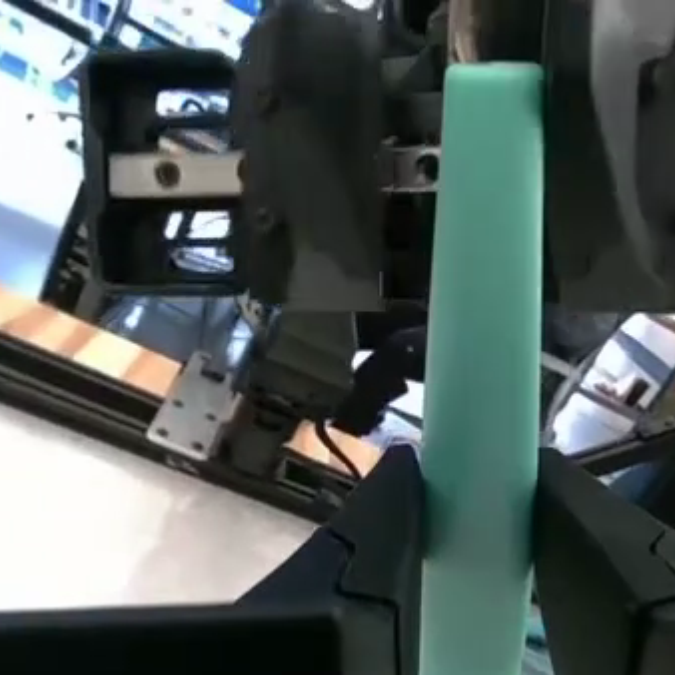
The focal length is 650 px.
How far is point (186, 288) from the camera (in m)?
0.154
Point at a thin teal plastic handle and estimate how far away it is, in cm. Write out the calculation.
Pixel: (486, 250)
Opposite edges: (425, 387), (537, 393)
Size in the image = √((537 − 425)² + (393 − 387)²) = 112 px
Physical size ≈ 1.6 cm
Depth = focal length × physical size ÷ size in the image = 650 × 1.6 ÷ 112 = 9.3 cm
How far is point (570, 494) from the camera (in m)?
0.087
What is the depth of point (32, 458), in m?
0.454
